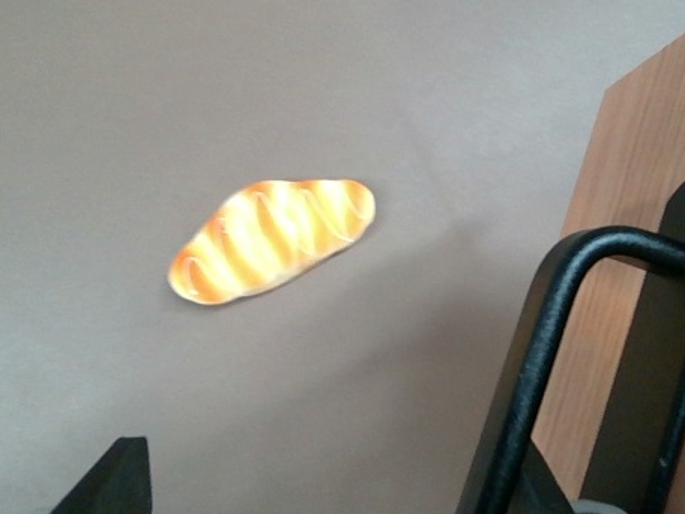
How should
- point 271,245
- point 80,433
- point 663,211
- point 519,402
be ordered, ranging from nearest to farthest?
point 519,402 → point 663,211 → point 271,245 → point 80,433

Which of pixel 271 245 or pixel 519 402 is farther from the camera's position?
pixel 271 245

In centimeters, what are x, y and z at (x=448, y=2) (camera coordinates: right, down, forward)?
(7.4, -17.8, 39.5)

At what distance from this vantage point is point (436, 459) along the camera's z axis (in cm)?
38.3

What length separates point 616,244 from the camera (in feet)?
0.442

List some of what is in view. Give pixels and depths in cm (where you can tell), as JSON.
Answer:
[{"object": "small orange-striped bread roll", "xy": [271, 239], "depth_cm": 35.6}, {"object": "thin black wire handle", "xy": [544, 358]}]

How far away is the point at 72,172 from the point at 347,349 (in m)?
0.215

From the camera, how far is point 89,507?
11.9cm

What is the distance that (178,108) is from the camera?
0.388 m

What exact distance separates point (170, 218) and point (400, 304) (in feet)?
0.529

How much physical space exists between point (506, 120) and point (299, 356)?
0.212 m

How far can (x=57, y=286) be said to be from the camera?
38.3 cm

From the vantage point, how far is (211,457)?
0.380 meters

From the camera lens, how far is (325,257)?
1.233 feet

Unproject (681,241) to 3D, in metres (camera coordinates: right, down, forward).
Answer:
(0.090, -0.004, 0.151)

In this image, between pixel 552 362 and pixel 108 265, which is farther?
pixel 108 265

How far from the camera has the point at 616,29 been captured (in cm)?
39.7

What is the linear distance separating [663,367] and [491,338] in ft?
0.815
